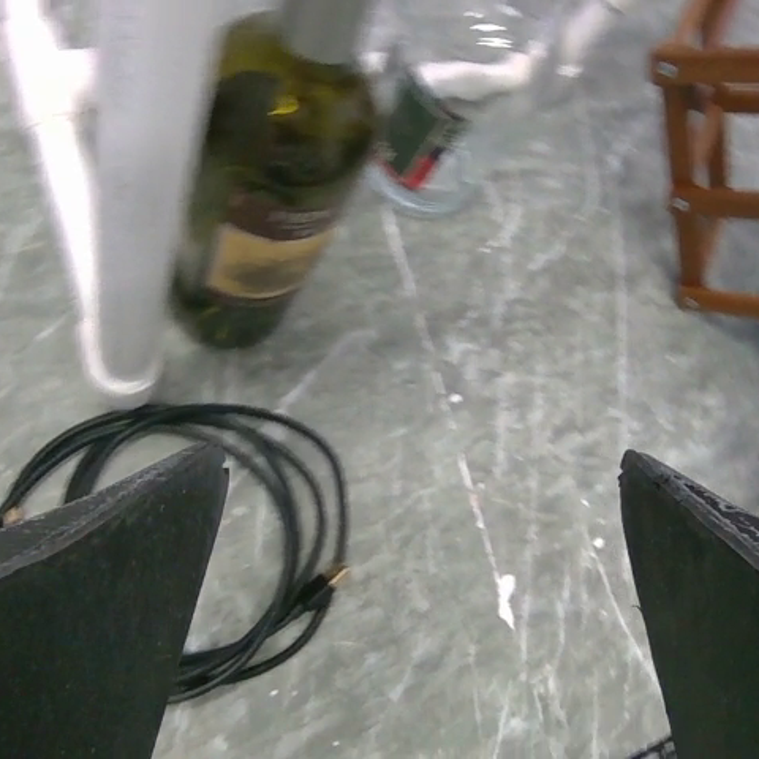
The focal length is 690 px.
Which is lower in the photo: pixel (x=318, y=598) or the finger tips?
pixel (x=318, y=598)

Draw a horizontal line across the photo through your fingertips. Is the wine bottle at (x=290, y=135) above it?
yes

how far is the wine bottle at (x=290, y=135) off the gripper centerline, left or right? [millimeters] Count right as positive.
-52

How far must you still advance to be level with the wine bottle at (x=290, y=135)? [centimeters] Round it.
14

